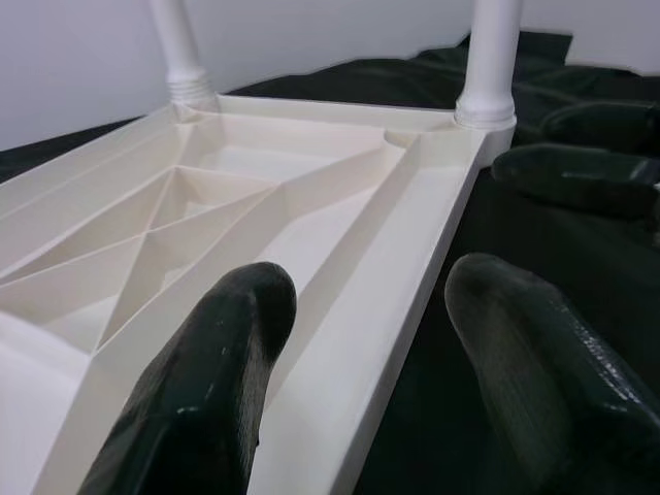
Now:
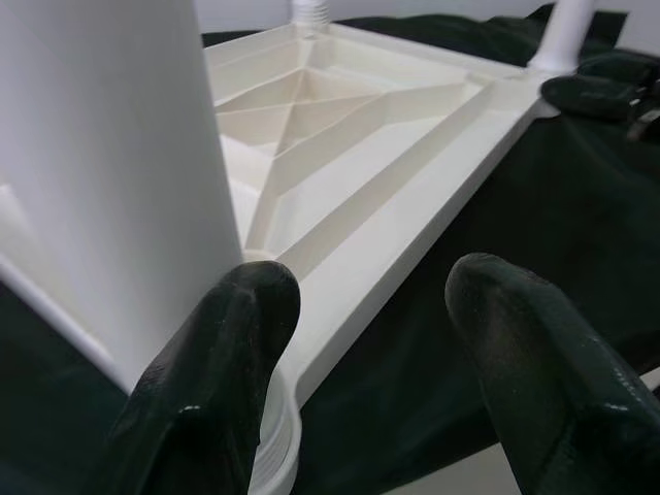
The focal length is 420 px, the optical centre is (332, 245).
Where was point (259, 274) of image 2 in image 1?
on the gripper
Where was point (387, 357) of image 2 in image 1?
out of view
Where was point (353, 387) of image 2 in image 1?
out of view
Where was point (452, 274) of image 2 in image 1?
on the gripper
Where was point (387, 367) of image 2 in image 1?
out of view
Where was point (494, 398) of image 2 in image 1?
on the gripper
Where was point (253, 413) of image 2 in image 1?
on the gripper
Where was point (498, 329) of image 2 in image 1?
on the gripper
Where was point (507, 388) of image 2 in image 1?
on the gripper
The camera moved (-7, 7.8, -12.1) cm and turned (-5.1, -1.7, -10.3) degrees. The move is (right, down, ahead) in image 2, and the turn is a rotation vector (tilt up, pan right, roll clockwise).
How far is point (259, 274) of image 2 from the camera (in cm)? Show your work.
Match in image 1: it moves with the camera, so can't triangulate
Depth by eye ≈ 8.4 cm
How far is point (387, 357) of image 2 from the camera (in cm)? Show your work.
Match in image 1: out of view, so can't triangulate
Depth by eye ≈ 21.0 cm
